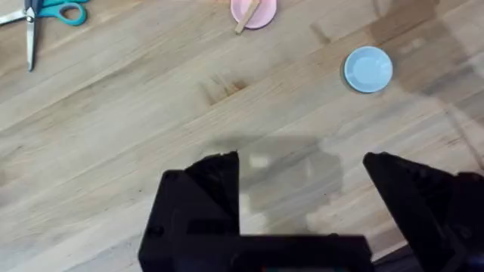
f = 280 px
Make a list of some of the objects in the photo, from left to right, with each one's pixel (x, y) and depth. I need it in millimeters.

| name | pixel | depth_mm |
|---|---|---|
| wooden stick | [248, 15] | 479 |
| light blue bowl | [368, 69] | 470 |

